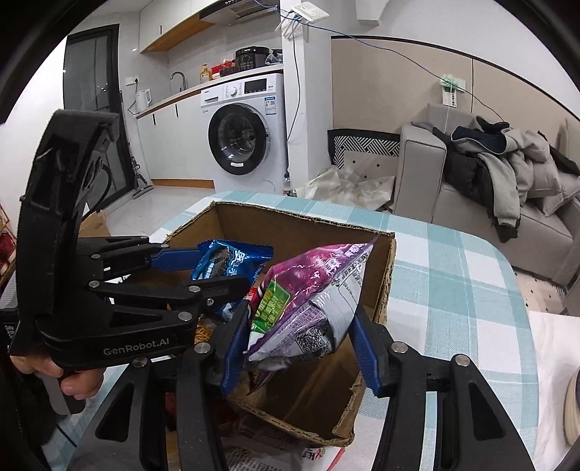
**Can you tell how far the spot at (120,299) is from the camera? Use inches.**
3.8

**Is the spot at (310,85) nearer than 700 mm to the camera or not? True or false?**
False.

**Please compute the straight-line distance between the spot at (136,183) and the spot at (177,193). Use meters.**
0.823

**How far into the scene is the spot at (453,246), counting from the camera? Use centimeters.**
37.0

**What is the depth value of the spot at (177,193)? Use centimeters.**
221.1

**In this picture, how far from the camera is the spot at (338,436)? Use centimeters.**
8.3

